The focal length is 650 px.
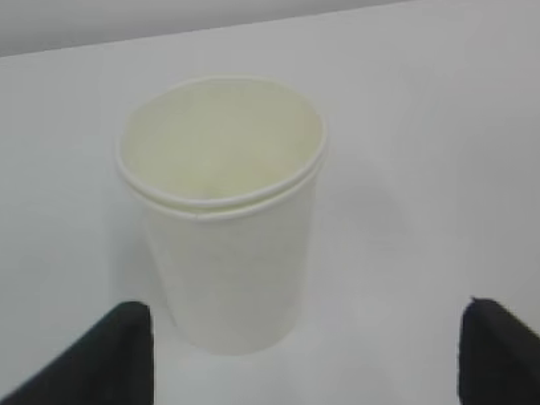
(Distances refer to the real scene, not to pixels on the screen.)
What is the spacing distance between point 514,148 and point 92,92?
252mm

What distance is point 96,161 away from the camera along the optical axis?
1.158 ft

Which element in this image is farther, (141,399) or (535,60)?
(535,60)

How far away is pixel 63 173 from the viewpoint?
34.6 centimetres

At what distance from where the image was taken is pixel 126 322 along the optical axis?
0.353 ft

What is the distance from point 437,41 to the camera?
17.49 inches

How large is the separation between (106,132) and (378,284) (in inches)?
7.25

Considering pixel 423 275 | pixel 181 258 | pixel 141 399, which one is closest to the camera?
pixel 141 399

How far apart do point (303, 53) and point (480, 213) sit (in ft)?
0.598

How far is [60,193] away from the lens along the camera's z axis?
334mm

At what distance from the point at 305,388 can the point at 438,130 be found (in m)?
0.182

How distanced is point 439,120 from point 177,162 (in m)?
0.190

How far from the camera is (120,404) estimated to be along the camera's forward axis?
9.9cm

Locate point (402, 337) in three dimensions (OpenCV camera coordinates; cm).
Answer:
(5.2, 5.3, 25.8)

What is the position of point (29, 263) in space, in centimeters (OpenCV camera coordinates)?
(-10.6, 2.7, 29.7)

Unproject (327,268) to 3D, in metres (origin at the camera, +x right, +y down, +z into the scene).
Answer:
(0.025, 0.029, 0.287)

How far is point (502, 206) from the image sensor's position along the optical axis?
0.313 meters

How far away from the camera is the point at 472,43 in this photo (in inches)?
17.36

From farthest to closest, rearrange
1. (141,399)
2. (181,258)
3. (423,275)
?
1. (423,275)
2. (181,258)
3. (141,399)

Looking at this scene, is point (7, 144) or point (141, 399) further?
point (7, 144)

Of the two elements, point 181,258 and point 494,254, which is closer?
point 181,258

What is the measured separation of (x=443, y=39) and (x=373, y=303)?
24.5cm

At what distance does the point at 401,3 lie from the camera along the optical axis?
49.2 centimetres
